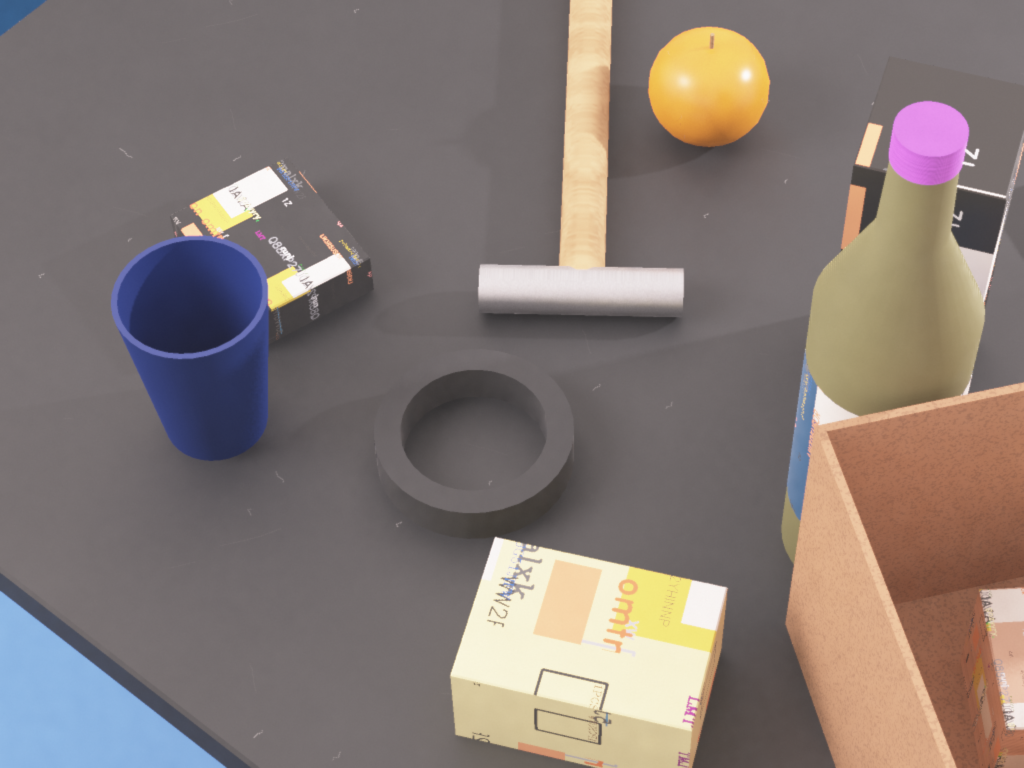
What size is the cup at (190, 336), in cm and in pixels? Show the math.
Physical size: about 11.9 cm
Edge pixels: (190, 236), (190, 456)
Size in pixels = 456 - 236 = 220 px
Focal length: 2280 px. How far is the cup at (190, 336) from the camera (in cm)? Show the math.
Distance from the camera = focal length * physical size / size in pixels = 2280 * 11.9 / 220 = 123.3 cm
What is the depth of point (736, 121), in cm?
128.0
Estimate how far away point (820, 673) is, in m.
1.07
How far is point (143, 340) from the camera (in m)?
1.17
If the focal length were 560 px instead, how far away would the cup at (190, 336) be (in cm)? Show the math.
Distance from the camera = focal length * physical size / size in pixels = 560 * 11.9 / 220 = 30.3 cm
